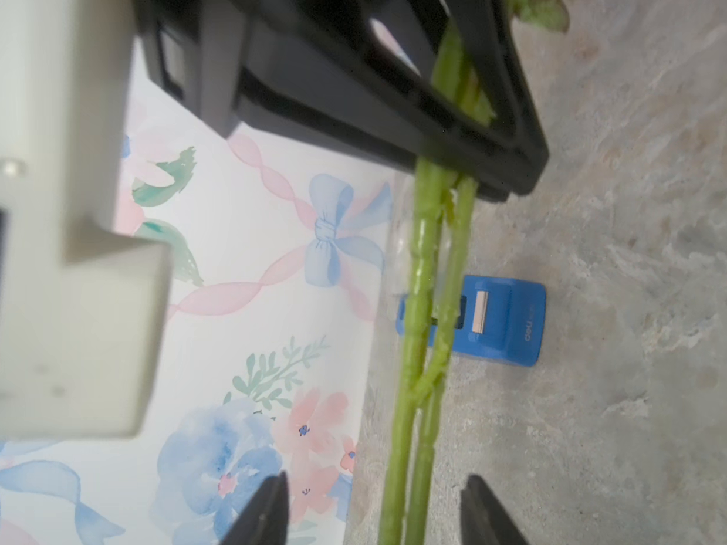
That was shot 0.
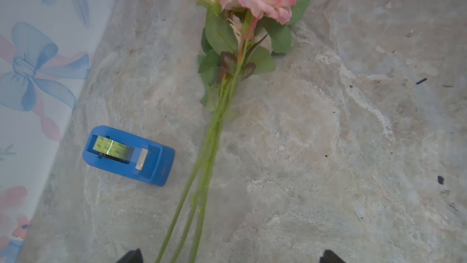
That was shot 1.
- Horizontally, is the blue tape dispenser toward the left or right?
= left
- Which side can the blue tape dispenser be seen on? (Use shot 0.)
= right
